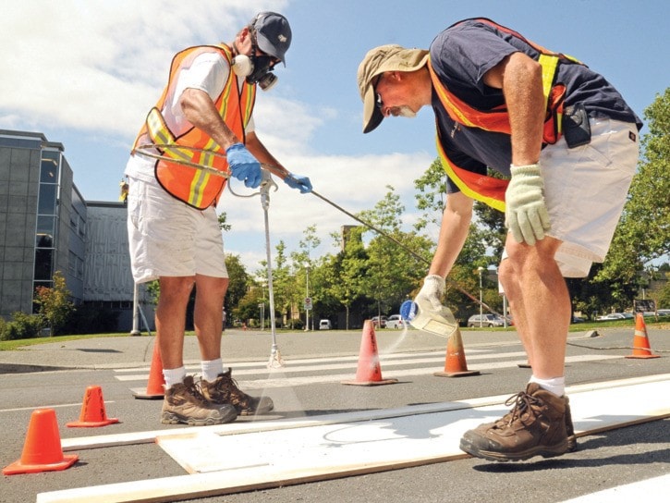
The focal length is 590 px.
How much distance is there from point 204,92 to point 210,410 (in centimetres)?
169

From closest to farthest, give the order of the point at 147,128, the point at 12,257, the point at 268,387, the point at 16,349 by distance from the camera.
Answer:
the point at 147,128, the point at 268,387, the point at 16,349, the point at 12,257

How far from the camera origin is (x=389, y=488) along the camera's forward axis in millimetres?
1785

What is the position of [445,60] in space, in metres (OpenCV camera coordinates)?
(0.43, -0.74, 2.27)

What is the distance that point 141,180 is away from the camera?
3371mm

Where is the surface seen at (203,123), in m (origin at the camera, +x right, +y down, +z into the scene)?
(-0.69, -0.67, 3.08)

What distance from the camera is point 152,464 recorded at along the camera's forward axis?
2.19 metres

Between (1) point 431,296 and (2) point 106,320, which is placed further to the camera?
(2) point 106,320

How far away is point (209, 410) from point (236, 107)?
1.78 meters

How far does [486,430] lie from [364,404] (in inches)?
74.5

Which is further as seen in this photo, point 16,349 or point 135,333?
point 135,333

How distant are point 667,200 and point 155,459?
26.1 metres

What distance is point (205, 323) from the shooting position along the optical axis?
353 cm

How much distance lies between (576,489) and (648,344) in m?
6.66

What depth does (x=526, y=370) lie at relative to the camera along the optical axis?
6277mm

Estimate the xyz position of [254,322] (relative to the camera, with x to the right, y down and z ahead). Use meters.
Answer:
(-10.68, 9.39, 77.81)

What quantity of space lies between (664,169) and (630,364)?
20.4m

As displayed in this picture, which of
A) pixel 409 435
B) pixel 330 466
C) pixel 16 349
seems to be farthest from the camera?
pixel 16 349

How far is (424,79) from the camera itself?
2502mm

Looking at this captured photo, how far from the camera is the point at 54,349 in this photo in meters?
10.9

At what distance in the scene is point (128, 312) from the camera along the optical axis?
56.2 m

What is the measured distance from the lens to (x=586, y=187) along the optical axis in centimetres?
221

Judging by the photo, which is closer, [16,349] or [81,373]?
[81,373]
